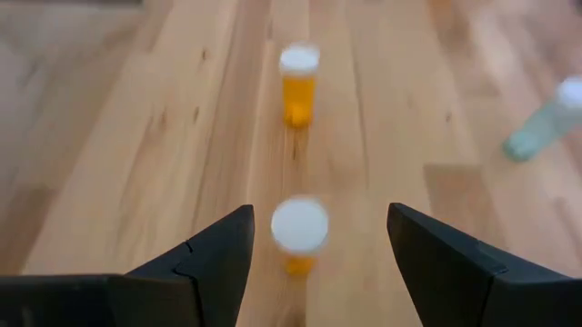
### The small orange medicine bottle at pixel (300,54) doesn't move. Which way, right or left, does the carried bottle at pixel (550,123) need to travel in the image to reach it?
Left

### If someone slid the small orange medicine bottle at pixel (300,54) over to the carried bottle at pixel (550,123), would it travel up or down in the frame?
Down

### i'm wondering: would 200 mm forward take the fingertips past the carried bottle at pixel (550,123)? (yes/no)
Yes

